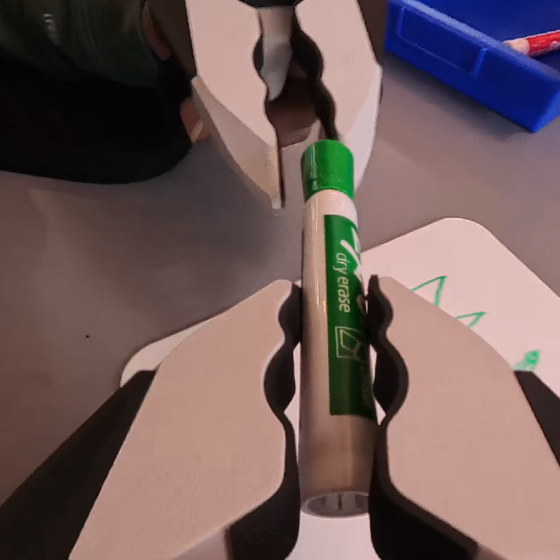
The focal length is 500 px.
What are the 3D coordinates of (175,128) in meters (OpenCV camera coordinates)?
(-0.063, -0.096, 0.345)

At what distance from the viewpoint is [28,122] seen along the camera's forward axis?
338 millimetres

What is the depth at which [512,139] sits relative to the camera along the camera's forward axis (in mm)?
375

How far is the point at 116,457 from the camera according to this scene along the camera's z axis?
79mm

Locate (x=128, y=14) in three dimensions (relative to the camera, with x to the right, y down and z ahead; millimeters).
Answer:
(-81, -148, 309)

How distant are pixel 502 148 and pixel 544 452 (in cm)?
34.5

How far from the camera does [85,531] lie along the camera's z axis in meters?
0.07

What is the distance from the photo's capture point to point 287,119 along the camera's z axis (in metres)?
0.27

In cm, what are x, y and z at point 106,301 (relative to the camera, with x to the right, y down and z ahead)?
(-8.6, 1.3, 27.0)

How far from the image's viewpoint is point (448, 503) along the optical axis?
6.6 cm

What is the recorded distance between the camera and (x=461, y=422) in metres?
0.08

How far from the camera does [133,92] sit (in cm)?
36.3

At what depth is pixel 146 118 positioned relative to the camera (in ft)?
1.14
